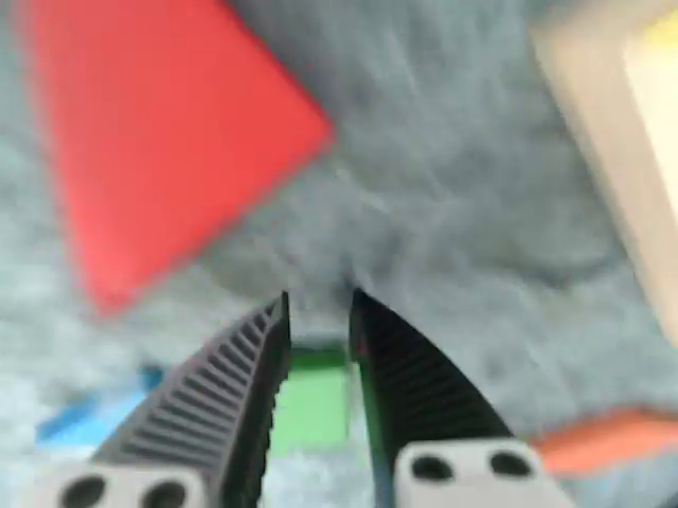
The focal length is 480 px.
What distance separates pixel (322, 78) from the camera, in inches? 3.2 inches
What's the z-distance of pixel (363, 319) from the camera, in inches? 4.4 inches
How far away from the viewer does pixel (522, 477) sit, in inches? 2.8 inches
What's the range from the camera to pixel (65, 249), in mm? 100 millimeters
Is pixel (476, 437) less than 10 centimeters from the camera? yes
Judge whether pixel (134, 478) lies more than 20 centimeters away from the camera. no
